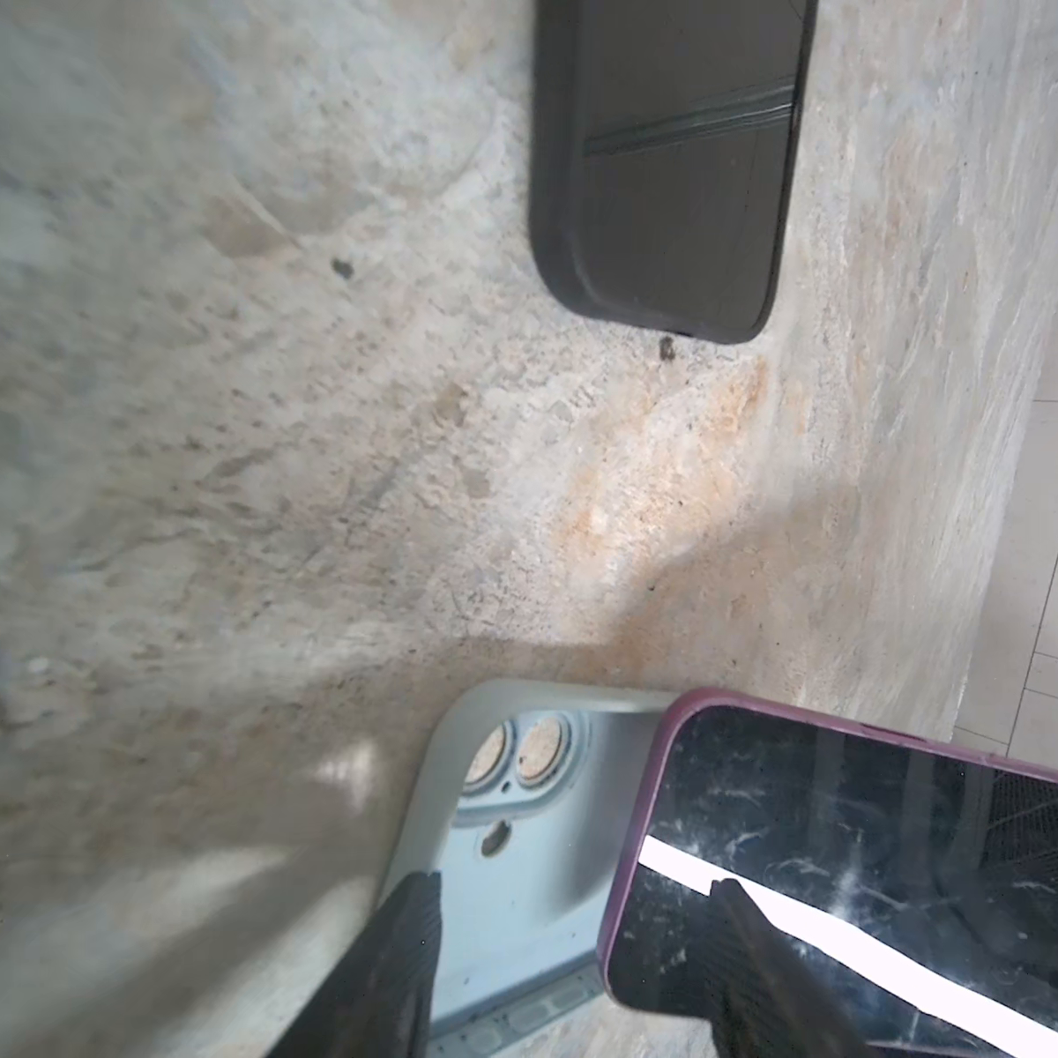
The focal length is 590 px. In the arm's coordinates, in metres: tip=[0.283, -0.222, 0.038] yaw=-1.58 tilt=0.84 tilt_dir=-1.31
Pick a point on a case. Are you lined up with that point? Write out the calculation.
Case: at (519, 871)
Going straight down, the gripper lands at: (457, 821)
Error right in the picture ≈ 0.016 m
Error up in the picture ≈ -0.021 m
Picture right, in the arm's axes = (cos(yaw), sin(yaw)) = (cos(-1.58), sin(-1.58)) = (-0.009, -1.000)
Picture up, in the arm's axes = (-sin(yaw), cos(yaw)) = (1.000, -0.009)
Move = error right * picture right + error up * picture up = 0.016 * (-0.009, -1.000) + (-0.021) * (1.000, -0.009) = (-0.021, -0.016) m
New position = tip + move = (0.283, -0.222) + (-0.021, -0.016) = (0.262, -0.238) m
Distance to move = sqrt((-0.021)^2 + (-0.016)^2) = 0.026 m
Lined up (within 0.02 m)? 0.026 >= 0.02, so no
